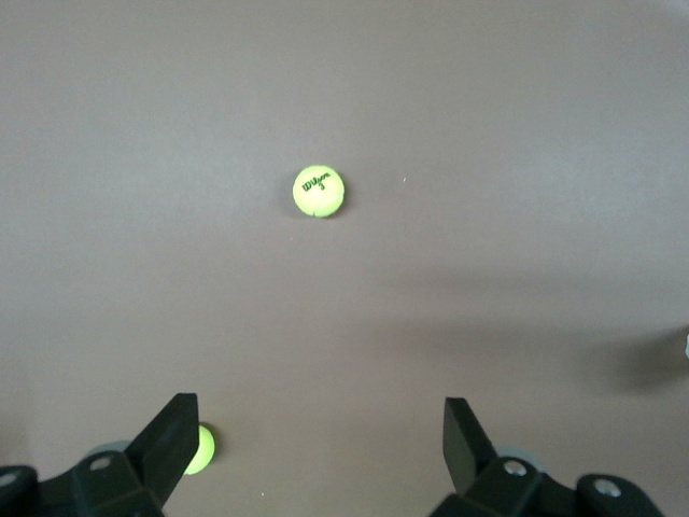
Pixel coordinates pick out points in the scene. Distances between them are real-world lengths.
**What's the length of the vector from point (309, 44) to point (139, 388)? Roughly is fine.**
564 mm

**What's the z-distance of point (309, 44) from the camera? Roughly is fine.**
580 mm

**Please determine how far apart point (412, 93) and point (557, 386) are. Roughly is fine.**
486 mm

